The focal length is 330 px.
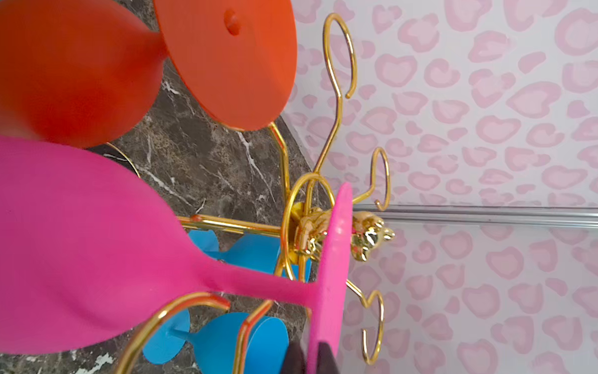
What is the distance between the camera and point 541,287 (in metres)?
0.69

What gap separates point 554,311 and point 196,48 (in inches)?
31.90

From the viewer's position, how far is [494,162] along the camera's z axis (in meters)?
0.68

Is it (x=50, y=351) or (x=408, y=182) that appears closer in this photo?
(x=50, y=351)

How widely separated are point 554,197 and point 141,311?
84.0cm

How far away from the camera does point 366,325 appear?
2.620 ft

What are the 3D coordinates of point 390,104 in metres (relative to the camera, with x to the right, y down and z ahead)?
(0.180, -0.153, 0.647)

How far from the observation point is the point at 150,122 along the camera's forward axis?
1.425ft

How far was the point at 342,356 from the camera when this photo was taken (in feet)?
2.58

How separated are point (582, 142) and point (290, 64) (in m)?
0.68

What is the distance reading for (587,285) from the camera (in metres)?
0.65

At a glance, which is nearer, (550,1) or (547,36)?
(550,1)

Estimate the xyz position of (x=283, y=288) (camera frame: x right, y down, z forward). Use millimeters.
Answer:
(-5, 27, 98)

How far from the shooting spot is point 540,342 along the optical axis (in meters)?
0.64

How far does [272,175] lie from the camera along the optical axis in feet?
2.19

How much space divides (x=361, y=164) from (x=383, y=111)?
6.68 inches

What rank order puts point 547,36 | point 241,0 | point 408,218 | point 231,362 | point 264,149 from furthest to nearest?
point 408,218
point 264,149
point 547,36
point 231,362
point 241,0
